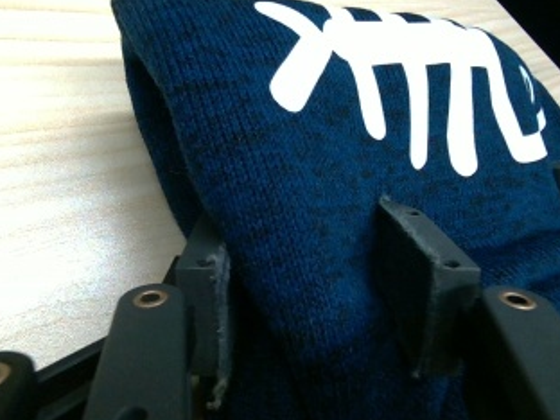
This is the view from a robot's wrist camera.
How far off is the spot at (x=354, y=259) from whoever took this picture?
8.4 centimeters
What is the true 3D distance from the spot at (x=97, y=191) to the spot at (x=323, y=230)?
6.8 centimeters
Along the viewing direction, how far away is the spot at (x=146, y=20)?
7.7 centimeters
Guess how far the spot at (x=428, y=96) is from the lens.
10.3 centimeters
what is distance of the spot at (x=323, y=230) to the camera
7.8 centimeters
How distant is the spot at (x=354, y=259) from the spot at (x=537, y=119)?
10.4 centimeters
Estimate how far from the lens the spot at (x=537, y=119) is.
14.0 centimeters
